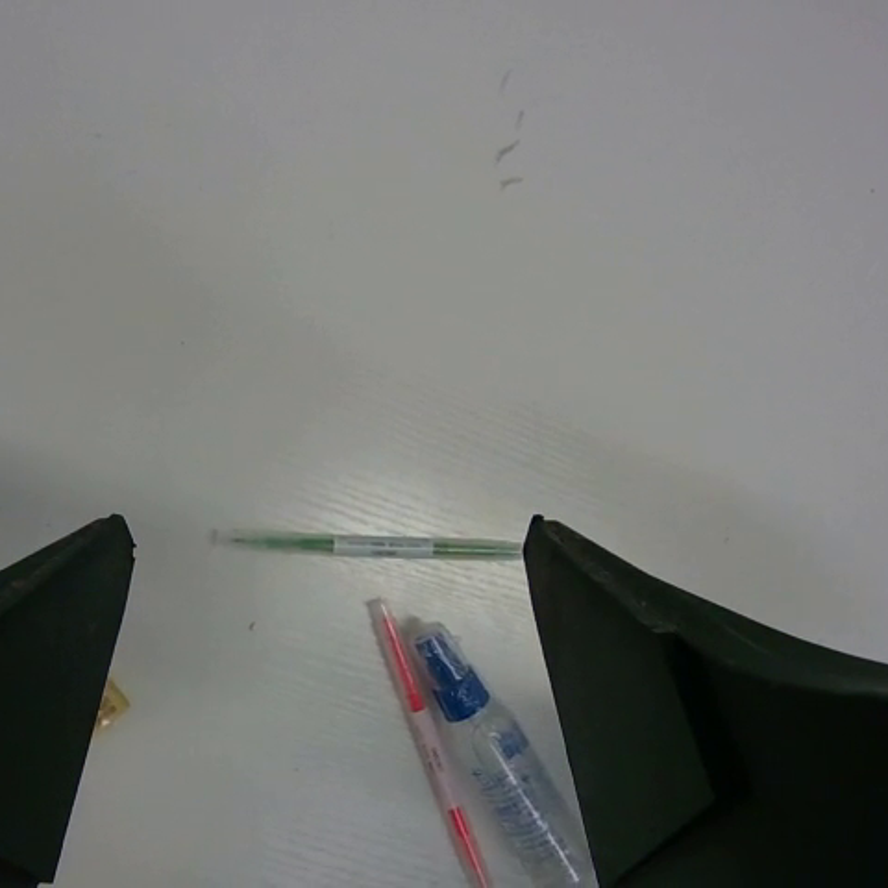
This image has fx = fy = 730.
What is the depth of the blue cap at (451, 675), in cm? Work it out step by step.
True span ≈ 4.4 cm
Edges: (426, 624), (471, 715)
Apparent span = √((471 − 426)² + (715 − 624)²) = 102 px
Depth = focal length × true span ÷ apparent span = 730 × 4.4 ÷ 102 = 31.5 cm
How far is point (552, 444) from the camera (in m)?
0.368
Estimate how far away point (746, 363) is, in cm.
39.9
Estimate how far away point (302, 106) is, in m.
0.359
